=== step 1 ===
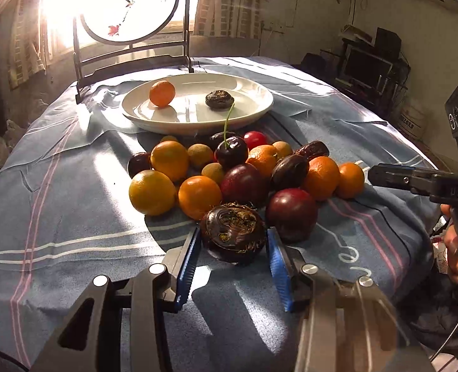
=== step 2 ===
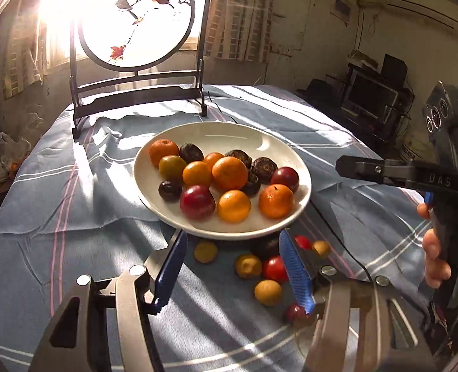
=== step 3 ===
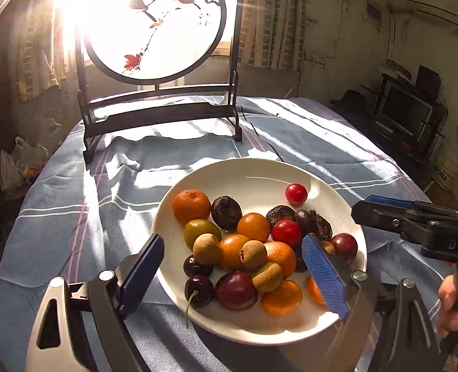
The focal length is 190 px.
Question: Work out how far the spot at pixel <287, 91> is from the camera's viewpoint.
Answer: About 109.0 centimetres.

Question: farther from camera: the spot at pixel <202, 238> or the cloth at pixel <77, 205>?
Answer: The cloth at pixel <77, 205>.

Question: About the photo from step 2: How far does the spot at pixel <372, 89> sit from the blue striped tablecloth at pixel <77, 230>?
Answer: About 181.8 centimetres.

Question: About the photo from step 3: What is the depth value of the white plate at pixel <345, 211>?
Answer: About 23.6 centimetres.

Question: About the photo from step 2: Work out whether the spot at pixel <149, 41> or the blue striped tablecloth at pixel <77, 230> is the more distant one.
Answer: The spot at pixel <149, 41>.

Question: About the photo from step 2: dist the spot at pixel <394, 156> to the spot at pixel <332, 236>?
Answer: About 130.1 centimetres.

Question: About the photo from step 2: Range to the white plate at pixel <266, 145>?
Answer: About 35.5 centimetres.

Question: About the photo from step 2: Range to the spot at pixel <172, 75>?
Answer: About 43.8 centimetres.

